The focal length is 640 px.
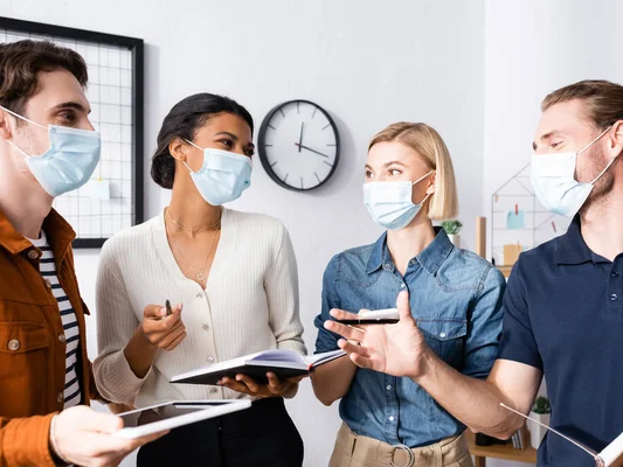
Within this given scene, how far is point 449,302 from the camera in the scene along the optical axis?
161 cm

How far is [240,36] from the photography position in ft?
9.61

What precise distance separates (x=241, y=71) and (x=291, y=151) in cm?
44

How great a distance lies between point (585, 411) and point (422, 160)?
0.74 m

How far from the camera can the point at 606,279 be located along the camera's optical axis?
4.53 ft

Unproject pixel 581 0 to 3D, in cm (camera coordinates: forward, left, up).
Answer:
(299, -127, 110)

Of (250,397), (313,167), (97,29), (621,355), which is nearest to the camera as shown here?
(621,355)

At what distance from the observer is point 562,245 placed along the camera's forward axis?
1.49 meters

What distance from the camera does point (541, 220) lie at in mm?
3222

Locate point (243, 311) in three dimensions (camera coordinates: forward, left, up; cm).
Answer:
(169, 18, -20)

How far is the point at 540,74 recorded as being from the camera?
10.5 feet

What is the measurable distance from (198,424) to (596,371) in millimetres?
922

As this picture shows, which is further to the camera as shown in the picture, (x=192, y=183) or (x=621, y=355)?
(x=192, y=183)

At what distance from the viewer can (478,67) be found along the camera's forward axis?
3523 millimetres

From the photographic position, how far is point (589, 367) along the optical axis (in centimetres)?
135

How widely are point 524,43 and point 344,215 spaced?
1.30 m

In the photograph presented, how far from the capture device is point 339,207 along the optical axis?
3218mm

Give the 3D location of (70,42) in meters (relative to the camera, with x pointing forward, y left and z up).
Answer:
(2.58, 0.96, 0.76)

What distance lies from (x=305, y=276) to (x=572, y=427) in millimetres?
1845

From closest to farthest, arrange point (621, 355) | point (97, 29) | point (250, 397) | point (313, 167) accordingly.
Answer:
1. point (621, 355)
2. point (250, 397)
3. point (97, 29)
4. point (313, 167)

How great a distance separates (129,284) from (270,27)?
1.75 metres

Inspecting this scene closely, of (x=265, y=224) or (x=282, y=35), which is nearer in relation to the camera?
(x=265, y=224)

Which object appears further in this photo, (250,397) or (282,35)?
(282,35)
